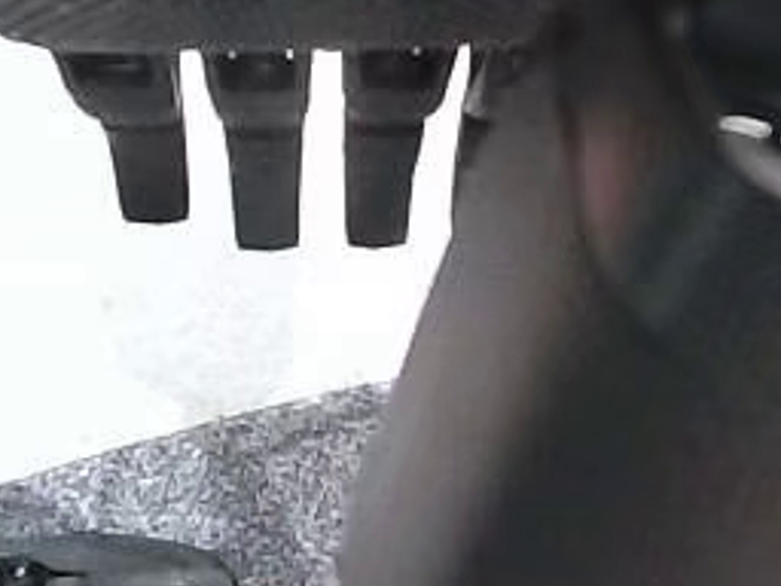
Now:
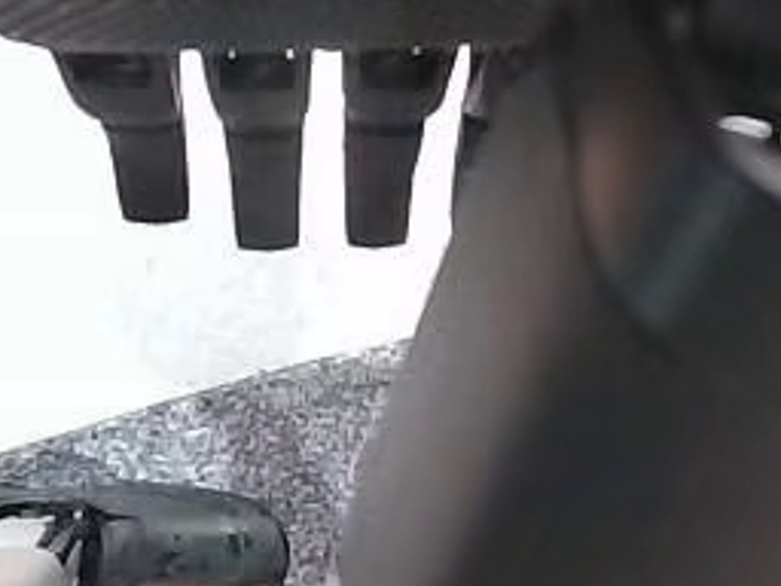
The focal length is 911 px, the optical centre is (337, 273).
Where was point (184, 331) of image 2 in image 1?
[141, 374]
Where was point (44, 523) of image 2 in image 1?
out of view
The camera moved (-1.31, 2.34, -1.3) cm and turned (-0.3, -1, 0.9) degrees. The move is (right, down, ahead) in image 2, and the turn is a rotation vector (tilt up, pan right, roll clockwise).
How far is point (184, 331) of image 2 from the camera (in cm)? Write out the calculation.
Same point in image 1: (141, 374)
Lens distortion: small
With the camera's turn undone = (141, 374) rotated by (0.3, 1, -0.9) degrees = (159, 372)
Shift in y = 372 - 331 = 41 px
Pixels from centre = 372 - 273 = 99 px
Depth = (focal length * move down - pixels from centre * move ahead) / shift = (911 * 2.34 - 99 * (-1.3)) / 41 = (2131.74 - (-128.7)) / 41 = 2260.44 / 41 = 55.1 cm
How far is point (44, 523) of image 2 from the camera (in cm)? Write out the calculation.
Same point in image 1: out of view, so can't triangulate
Depth by eye: about 46.1 cm
